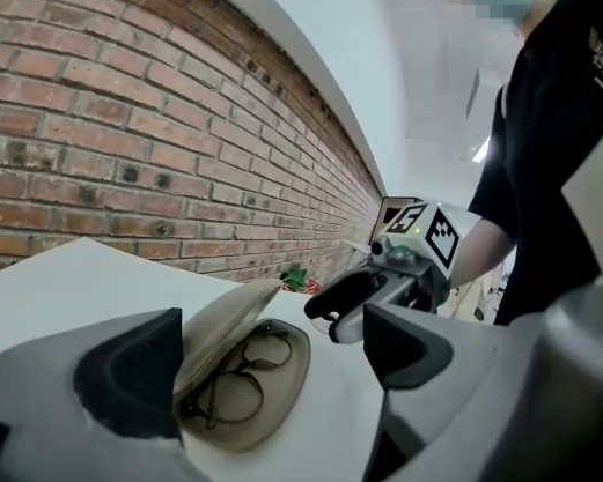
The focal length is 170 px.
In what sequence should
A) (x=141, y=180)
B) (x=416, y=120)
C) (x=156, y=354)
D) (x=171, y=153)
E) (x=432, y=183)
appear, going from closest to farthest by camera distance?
1. (x=156, y=354)
2. (x=141, y=180)
3. (x=171, y=153)
4. (x=416, y=120)
5. (x=432, y=183)

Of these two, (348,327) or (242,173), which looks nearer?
(348,327)

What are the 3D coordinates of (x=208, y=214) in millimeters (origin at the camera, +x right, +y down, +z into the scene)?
(-267, -75, 457)

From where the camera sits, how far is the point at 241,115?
420mm

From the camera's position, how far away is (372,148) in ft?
3.53

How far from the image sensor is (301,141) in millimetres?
687

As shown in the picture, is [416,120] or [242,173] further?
[416,120]

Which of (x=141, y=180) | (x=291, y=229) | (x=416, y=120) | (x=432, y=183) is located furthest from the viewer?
(x=432, y=183)

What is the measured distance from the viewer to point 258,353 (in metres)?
0.18

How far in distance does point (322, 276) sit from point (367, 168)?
111.9cm

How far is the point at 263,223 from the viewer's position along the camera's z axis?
665 millimetres

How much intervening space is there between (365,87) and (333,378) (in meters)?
1.16

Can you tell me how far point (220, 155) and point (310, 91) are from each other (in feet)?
1.77

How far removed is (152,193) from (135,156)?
0.305 feet

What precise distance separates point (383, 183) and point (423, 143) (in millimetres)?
2222

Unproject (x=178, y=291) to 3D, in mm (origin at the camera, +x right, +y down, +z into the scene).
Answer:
(-187, 84, 228)

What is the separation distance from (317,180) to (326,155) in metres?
0.16

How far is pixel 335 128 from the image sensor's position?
88.2cm

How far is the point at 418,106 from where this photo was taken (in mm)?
2322

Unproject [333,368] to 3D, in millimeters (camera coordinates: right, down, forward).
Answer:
(46, 165, 203)

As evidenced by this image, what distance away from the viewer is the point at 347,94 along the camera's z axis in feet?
1.96

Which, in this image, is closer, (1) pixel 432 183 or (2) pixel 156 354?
(2) pixel 156 354

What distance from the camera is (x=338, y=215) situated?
1324mm
